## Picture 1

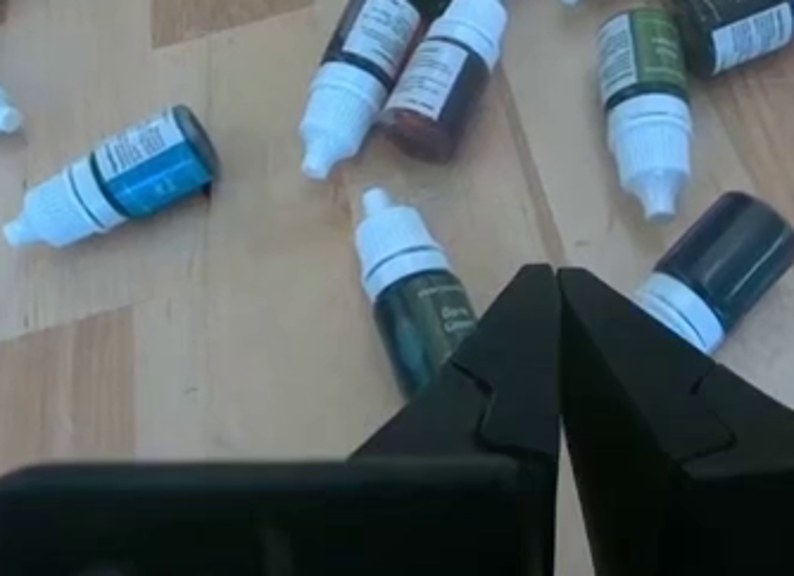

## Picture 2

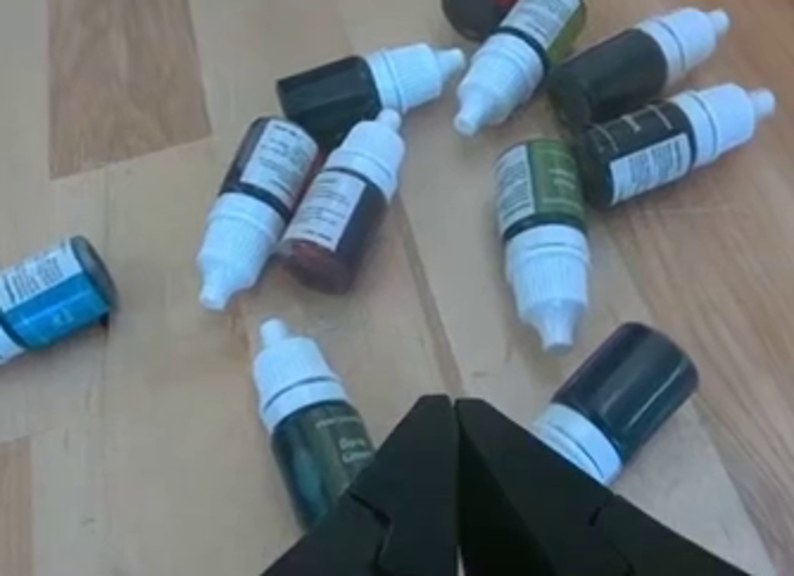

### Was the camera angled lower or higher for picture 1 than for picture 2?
Lower

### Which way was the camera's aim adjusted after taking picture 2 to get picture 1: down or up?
Down

